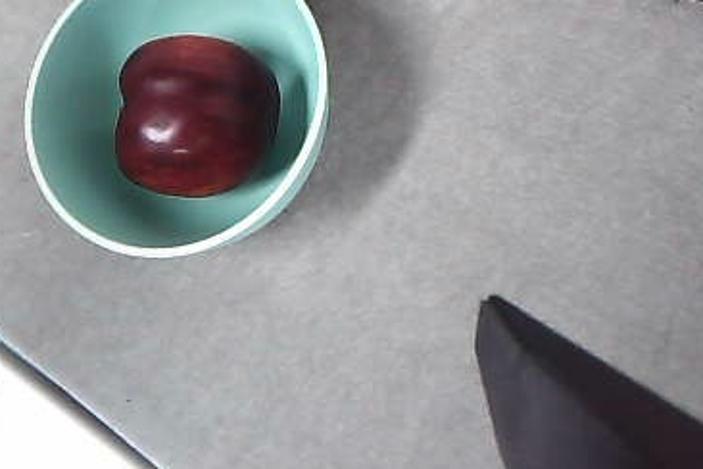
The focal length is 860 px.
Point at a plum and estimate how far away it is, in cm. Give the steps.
Position in the image: (194, 114)
Endpoints: (191, 197), (203, 38)
Size in the image = sqrt((203 - 191)^2 + (197 - 38)^2) = 159 px
Physical size ≈ 6.0 cm
Distance from the camera = focal length * physical size / size in the image = 860 * 6.0 / 159 = 32.5 cm
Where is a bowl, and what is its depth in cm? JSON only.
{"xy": [66, 143], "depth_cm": 34.7}
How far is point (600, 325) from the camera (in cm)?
29.9
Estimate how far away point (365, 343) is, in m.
0.323
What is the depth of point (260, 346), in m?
0.335
